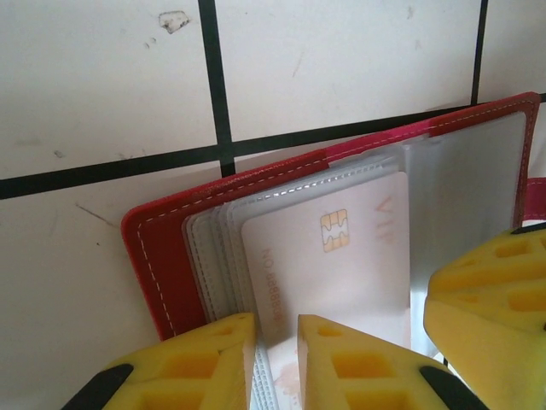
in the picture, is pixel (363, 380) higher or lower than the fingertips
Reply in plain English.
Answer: Pixel (363, 380) is lower in the picture.
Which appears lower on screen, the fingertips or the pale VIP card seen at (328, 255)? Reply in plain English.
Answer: The fingertips are lower in the image.
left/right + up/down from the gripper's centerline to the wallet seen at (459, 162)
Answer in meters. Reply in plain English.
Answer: 0.064 m to the right and 0.034 m up to line up with the wallet seen at (459, 162).
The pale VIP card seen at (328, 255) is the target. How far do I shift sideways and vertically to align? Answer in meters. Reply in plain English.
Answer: Just 0.015 m to the right and 0.018 m up.
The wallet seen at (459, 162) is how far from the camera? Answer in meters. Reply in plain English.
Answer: Its depth is about 0.118 m.
